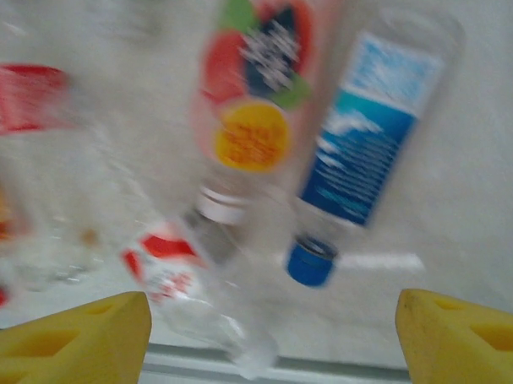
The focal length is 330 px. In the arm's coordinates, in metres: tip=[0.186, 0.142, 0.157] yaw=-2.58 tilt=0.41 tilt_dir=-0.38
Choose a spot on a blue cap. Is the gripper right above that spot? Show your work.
Blue cap: at (312, 260)
Spot straight below the gripper: (314, 221)
Error right in the picture ≈ -0.003 m
Error up in the picture ≈ -0.027 m
Picture right, in the arm's axes = (cos(yaw), sin(yaw)) = (cos(-2.58), sin(-2.58)) = (-0.846, -0.533)
Picture up, in the arm's axes = (-sin(yaw), cos(yaw)) = (0.533, -0.846)
Move = error right × picture right + error up × picture up = -0.003 × (-0.846, -0.533) + (-0.027) × (0.533, -0.846) = (-0.012, 0.024) m
Target = tip + move = (0.186, 0.142) + (-0.012, 0.024) = (0.174, 0.166) m
Distance to move = √((-0.012)² + 0.024²) = 0.027 m
Lined up (within 0.02 m)? 0.027 ≥ 0.02, so no
